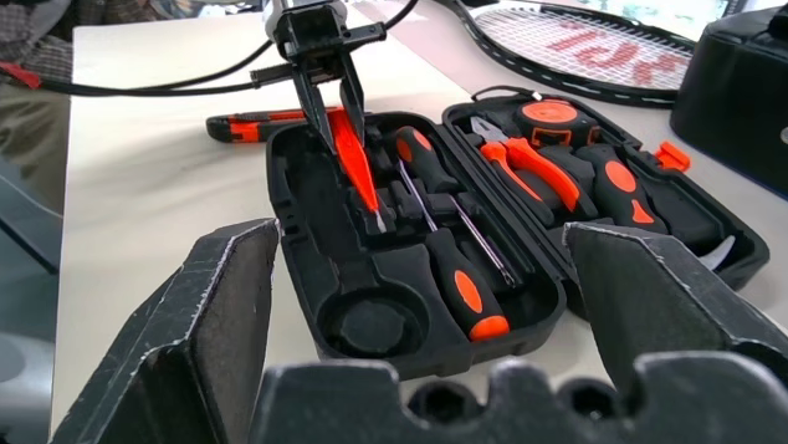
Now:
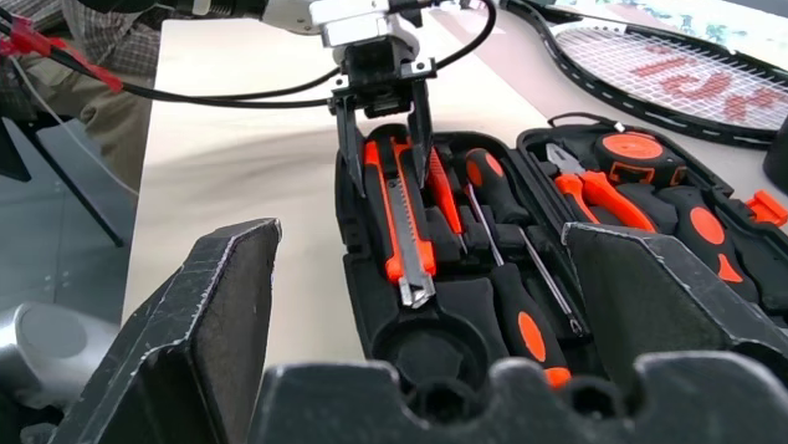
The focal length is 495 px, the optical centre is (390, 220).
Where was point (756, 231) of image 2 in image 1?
[663, 178]
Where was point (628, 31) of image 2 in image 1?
[542, 10]
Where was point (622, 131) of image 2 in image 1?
[539, 99]
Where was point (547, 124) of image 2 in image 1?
[470, 99]
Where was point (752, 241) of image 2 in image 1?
[660, 186]
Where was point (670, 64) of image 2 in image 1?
[583, 37]
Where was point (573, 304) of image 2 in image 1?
[505, 259]
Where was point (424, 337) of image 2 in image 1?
[366, 305]
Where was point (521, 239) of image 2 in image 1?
[452, 206]
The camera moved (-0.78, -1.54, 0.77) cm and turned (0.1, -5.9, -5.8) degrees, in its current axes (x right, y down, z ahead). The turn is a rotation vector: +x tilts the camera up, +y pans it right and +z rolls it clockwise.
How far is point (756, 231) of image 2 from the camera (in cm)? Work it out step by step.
Match in image 1: (663, 178)
Lens distortion: small
Without the rotation = (663, 178) rotated by (-0.1, 5.9, 5.8) degrees = (737, 208)
Shift in y = 208 − 231 = -23 px
Pixels from centre = 208 − 220 = -12 px
Depth = (focal length × move down − pixels from centre × move ahead) ÷ shift = (495 × (-1.54) − (-12) × 0.77) ÷ (-23) = (-762.3 − (-9.24)) ÷ (-23) = -753.06 ÷ (-23) = 32.7 cm
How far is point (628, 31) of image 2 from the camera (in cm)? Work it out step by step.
Match in image 1: (542, 10)
Lens distortion: small
Without the rotation = (542, 10) rotated by (-0.1, 5.9, 5.8) degrees = (621, 22)
Shift in y = 22 − 31 = -9 px, too small to triangulate
Depth by eye ≈ 69.4 cm
